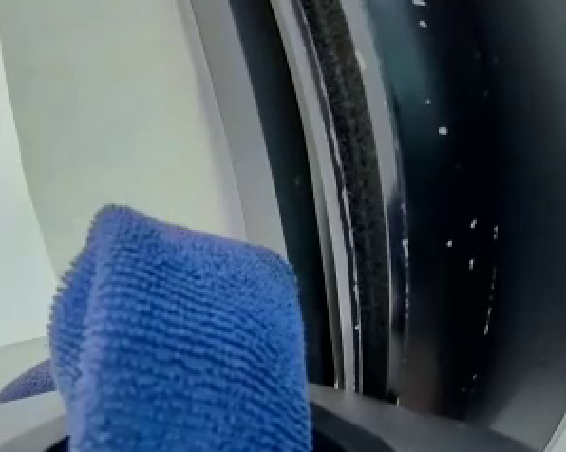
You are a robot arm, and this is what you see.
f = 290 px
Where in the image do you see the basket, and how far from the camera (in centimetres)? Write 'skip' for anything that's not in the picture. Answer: skip
Compute the norm of the vector from the cloth at (x=181, y=369) to point (x=141, y=432). Write 'skip' for anything that's not in the picture. Answer: 1.4cm
